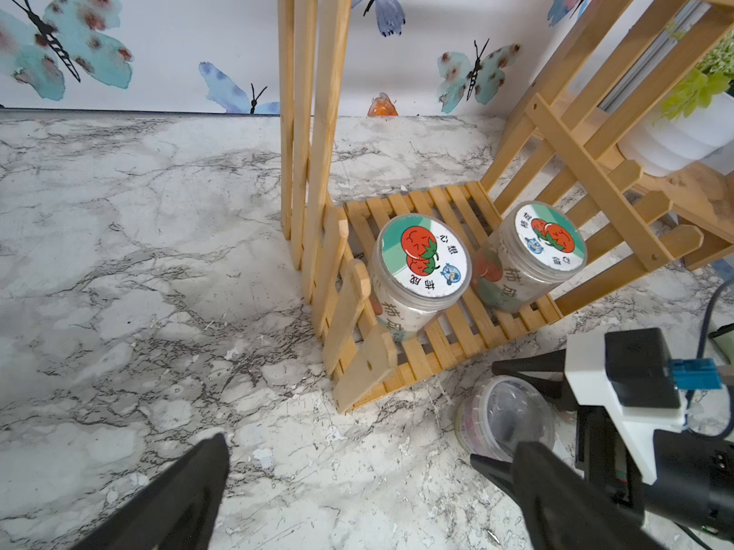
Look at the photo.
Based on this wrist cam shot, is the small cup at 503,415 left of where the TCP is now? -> No
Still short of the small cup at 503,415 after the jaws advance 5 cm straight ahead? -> Yes
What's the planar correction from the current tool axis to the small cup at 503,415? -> 11.2 cm to the right; 12.3 cm down
